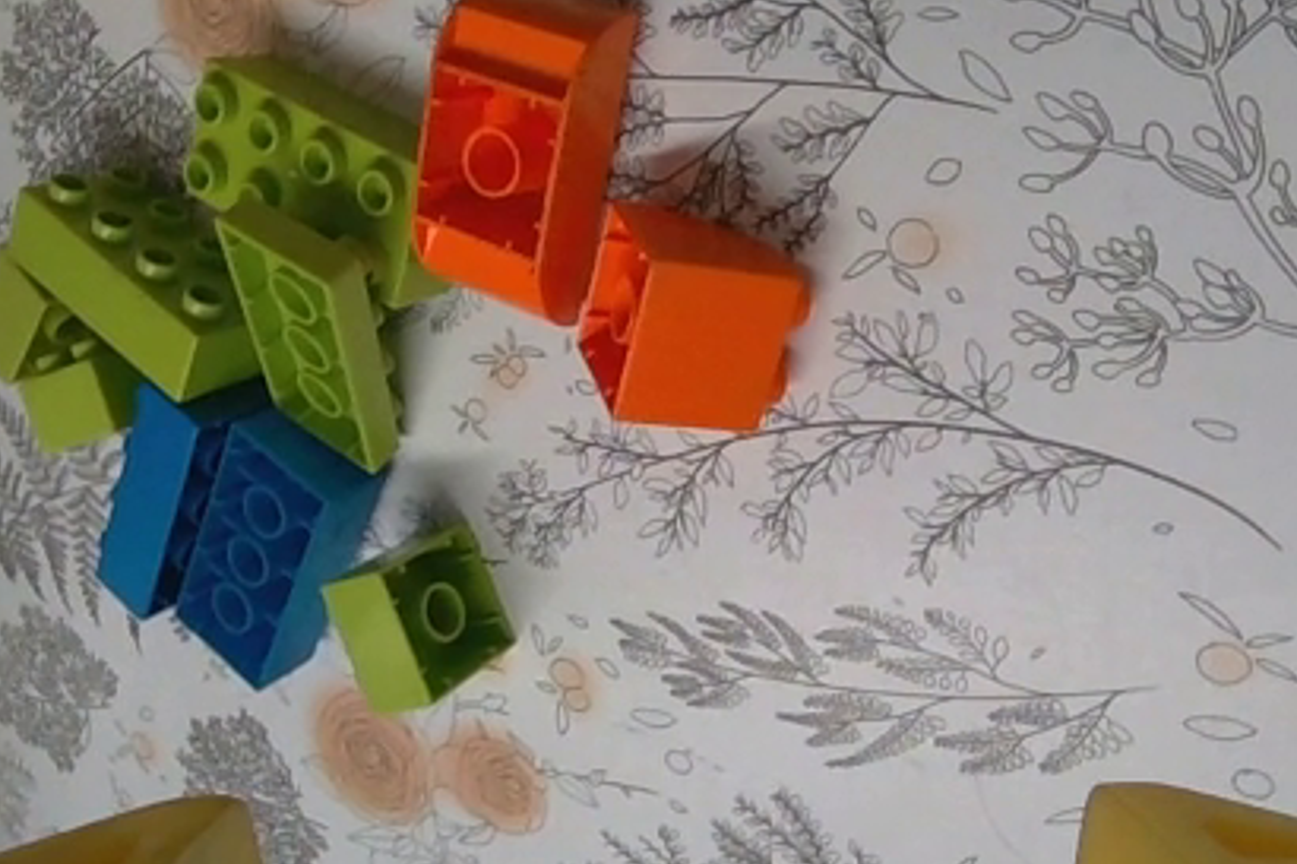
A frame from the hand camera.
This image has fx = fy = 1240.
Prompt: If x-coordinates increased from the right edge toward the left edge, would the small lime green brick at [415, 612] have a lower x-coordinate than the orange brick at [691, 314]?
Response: no

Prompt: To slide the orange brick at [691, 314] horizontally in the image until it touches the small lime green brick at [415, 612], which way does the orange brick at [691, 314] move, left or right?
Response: left

